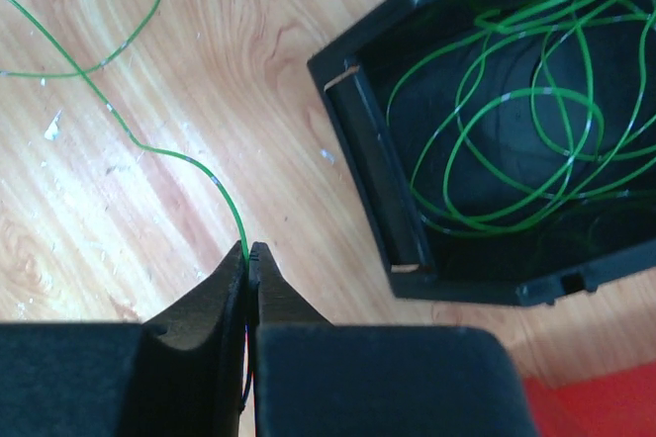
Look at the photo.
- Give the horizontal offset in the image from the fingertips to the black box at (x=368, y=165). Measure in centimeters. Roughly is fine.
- 5 centimeters right to line up with the black box at (x=368, y=165).
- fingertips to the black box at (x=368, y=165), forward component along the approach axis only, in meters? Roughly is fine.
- Something like 0.05 meters.
